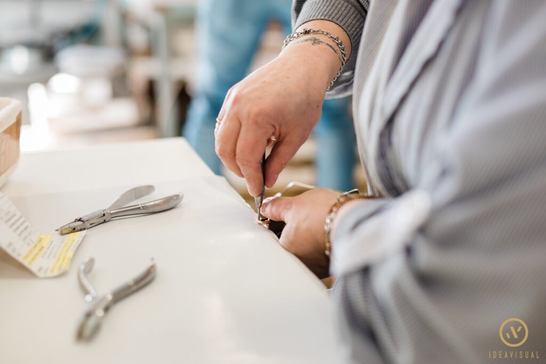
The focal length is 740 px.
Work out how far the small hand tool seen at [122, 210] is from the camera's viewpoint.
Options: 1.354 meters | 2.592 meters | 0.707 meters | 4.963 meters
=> 0.707 meters
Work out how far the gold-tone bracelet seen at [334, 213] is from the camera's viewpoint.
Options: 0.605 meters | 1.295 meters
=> 0.605 meters
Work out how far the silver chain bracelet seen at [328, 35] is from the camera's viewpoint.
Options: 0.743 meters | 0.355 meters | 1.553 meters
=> 0.743 meters
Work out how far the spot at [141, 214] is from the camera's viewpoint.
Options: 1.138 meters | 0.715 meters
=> 0.715 meters
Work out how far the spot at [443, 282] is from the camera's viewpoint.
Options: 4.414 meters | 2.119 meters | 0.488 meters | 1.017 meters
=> 0.488 meters
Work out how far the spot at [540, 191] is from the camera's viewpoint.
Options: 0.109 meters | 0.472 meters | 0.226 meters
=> 0.472 meters
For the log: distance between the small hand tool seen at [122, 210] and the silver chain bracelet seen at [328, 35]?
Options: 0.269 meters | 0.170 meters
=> 0.269 meters
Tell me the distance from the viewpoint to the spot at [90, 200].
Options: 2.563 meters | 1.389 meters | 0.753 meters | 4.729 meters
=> 0.753 meters
